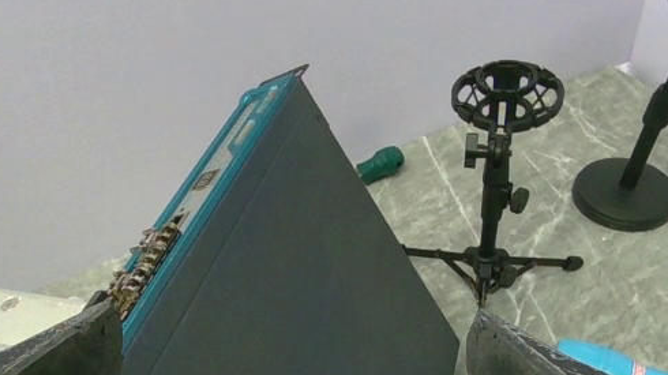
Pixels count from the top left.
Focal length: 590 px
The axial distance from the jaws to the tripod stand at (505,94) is 33.8 centimetres.
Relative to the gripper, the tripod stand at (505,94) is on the right.
